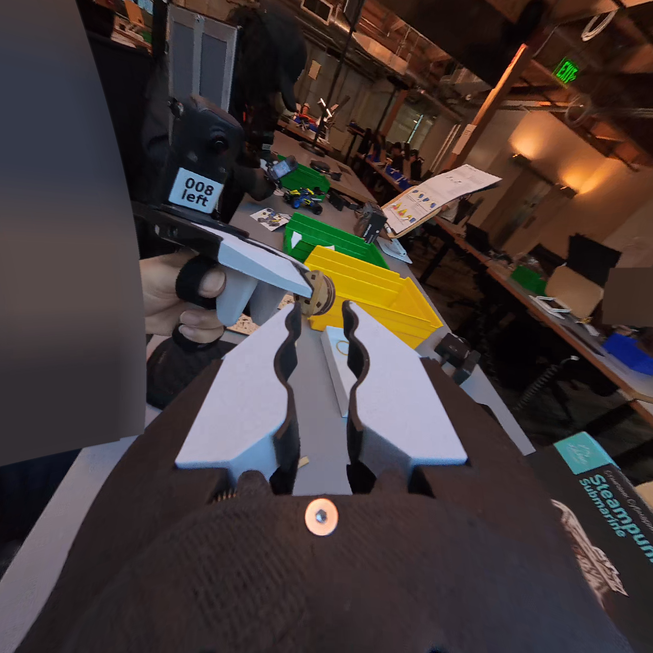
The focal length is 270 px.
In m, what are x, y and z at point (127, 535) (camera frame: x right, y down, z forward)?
(-0.037, 0.039, 0.051)

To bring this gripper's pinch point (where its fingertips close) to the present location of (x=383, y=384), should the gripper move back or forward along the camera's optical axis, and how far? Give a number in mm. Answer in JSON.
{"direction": "back", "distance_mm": 69}

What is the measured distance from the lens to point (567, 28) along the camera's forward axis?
3.719 meters

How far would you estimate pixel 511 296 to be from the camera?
2.088 meters

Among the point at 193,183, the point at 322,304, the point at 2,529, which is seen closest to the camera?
the point at 322,304

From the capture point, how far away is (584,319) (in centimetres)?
186.9

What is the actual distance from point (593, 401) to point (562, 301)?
74.15 inches

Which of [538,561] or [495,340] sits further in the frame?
[495,340]

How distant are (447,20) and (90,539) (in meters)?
5.648

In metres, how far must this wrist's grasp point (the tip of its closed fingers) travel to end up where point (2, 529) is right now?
0.452

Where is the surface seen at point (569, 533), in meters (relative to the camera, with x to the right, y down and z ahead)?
(0.283, 0.241, 0.319)

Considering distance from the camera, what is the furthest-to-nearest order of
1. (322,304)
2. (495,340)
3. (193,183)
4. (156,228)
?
1. (495,340)
2. (193,183)
3. (156,228)
4. (322,304)

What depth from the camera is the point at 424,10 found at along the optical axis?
3535 millimetres

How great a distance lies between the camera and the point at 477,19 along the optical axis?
11.900 ft

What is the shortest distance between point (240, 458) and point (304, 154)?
242.5 cm

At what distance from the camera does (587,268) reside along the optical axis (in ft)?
5.427

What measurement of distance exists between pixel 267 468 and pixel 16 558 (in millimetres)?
293

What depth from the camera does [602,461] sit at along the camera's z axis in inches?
12.85

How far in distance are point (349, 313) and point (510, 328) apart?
3.001 metres

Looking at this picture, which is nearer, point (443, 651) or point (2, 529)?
point (443, 651)

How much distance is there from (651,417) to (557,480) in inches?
54.30

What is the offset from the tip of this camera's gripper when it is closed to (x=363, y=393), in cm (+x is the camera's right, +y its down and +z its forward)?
(1.2, 3.3, -7.2)

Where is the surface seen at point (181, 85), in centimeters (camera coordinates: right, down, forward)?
(-30.7, -50.9, 57.9)

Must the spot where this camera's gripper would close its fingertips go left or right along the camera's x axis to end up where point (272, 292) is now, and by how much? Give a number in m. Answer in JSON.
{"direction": "left", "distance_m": 0.039}

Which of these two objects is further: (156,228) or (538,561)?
(156,228)

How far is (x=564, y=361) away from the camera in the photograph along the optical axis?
1520mm

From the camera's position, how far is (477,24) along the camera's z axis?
3.664 metres
